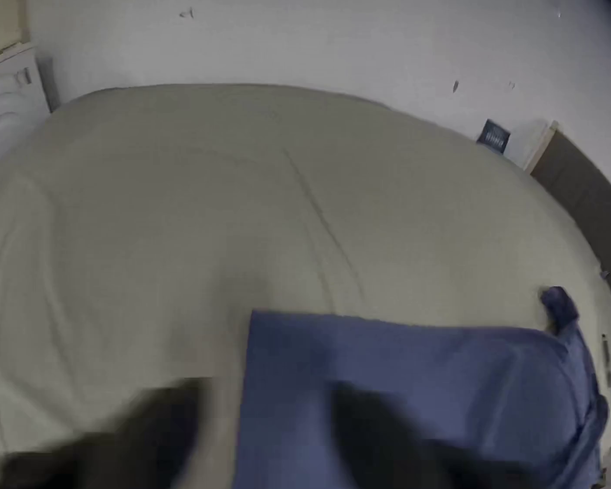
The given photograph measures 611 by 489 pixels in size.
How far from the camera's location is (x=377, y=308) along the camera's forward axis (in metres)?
0.21

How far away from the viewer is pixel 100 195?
0.792 feet

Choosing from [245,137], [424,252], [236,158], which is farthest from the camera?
[245,137]

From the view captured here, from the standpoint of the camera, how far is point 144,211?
235 millimetres

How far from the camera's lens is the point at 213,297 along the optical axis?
0.612ft

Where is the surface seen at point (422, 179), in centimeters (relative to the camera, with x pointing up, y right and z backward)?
(12.0, 21.0, -41.0)

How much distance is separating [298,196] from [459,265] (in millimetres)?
219

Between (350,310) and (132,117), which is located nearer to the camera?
(350,310)

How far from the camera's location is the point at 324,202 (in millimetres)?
296

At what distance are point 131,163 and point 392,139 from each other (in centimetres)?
51.7

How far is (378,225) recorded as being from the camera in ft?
0.95

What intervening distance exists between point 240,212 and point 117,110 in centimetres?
55.1

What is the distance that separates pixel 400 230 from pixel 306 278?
0.15 meters

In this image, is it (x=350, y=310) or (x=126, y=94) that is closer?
(x=350, y=310)

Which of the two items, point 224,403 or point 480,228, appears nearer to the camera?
point 224,403

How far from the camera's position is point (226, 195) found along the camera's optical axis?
272 mm

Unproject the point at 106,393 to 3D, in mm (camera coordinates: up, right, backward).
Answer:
(-105, -142, -115)

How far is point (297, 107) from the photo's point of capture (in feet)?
1.81

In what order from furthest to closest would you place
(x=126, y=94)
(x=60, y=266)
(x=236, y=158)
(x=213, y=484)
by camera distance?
(x=126, y=94), (x=236, y=158), (x=60, y=266), (x=213, y=484)

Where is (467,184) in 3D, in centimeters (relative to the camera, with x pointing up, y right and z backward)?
(14.1, 35.8, -46.9)

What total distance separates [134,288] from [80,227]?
0.427 feet

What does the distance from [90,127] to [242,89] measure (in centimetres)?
42.8

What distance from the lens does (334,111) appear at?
579mm
